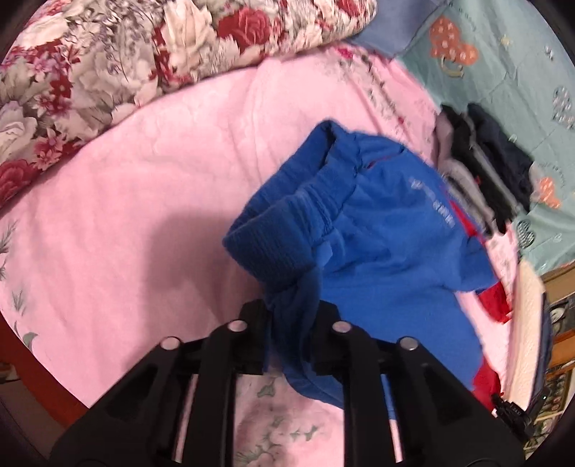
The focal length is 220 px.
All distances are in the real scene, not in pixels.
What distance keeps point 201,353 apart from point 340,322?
0.179 ft

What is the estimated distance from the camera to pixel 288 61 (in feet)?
0.88

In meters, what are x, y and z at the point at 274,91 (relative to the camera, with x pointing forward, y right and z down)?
(0.228, -0.016, -0.164)

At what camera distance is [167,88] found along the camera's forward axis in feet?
0.50

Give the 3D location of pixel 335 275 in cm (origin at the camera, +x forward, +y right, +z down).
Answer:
(14.8, 3.3, 3.3)

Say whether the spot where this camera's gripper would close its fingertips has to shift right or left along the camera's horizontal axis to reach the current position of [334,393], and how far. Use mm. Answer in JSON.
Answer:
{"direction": "right", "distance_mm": 24}

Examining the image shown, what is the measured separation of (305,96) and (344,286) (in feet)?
0.78

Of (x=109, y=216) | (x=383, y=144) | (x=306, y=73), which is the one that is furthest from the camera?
(x=306, y=73)

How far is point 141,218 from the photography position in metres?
0.12

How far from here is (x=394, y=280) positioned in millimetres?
160

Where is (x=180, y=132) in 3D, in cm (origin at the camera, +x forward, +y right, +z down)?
(15.6, -8.8, -7.9)

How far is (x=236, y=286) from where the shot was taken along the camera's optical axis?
0.427ft

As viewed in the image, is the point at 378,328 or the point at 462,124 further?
the point at 462,124

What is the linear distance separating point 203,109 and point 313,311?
0.631ft

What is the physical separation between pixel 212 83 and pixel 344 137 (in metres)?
0.15

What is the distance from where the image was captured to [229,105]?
7.45 inches

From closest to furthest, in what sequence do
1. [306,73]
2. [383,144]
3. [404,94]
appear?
1. [383,144]
2. [306,73]
3. [404,94]

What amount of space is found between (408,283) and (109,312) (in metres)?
0.22

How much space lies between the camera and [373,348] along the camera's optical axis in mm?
64

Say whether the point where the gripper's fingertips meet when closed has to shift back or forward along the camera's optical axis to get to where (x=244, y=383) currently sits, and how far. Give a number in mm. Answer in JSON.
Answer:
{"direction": "back", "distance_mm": 30}

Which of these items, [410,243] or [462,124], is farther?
[462,124]

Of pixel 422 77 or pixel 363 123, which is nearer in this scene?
pixel 363 123

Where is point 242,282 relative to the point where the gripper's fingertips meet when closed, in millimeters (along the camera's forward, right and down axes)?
(2, -28, -1)

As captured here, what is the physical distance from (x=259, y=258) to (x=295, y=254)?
0.02 meters

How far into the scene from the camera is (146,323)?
0.308 ft

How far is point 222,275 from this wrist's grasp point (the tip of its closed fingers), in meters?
0.04

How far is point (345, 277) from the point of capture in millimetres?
150
